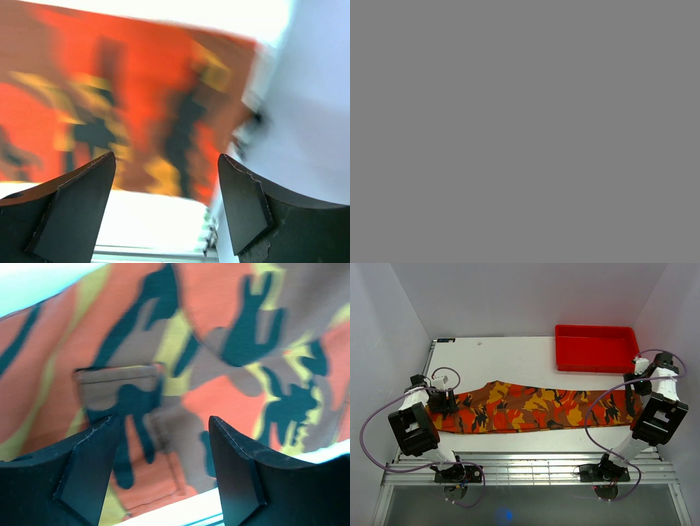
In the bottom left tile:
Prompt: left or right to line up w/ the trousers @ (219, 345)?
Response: Right, that's it.

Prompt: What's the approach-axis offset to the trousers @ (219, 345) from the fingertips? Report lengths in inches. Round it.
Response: Estimated 2 inches.

